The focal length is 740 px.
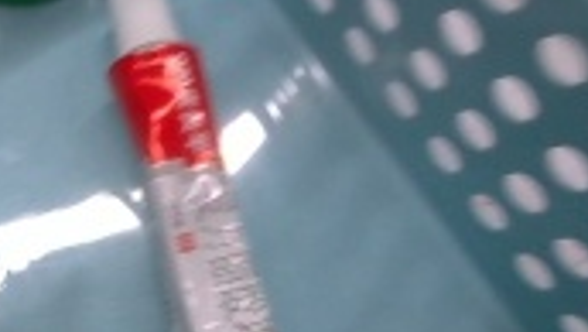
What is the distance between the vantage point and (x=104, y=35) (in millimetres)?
177

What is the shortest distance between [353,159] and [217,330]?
2.21 inches

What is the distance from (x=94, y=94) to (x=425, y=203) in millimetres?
82

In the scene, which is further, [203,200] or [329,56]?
[329,56]

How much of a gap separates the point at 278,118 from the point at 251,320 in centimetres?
5.3

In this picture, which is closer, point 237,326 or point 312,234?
point 237,326

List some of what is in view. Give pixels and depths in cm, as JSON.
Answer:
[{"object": "tube", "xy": [210, 289], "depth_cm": 14.5}, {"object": "basket", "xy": [565, 148], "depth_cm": 12.6}]

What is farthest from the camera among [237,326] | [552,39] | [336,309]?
[336,309]

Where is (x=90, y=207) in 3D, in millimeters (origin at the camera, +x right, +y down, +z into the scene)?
(-46, 9, 165)

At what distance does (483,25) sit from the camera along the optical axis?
0.126 m

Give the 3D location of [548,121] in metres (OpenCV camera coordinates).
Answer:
(0.042, -0.008, 0.126)

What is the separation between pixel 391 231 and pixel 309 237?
1.9 cm

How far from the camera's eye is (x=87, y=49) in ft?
0.574

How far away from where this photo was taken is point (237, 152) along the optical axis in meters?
0.174

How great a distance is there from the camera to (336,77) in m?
0.179

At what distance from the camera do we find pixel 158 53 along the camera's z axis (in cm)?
15.5

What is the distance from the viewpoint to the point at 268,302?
16.5cm

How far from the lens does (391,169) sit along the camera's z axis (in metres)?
0.178
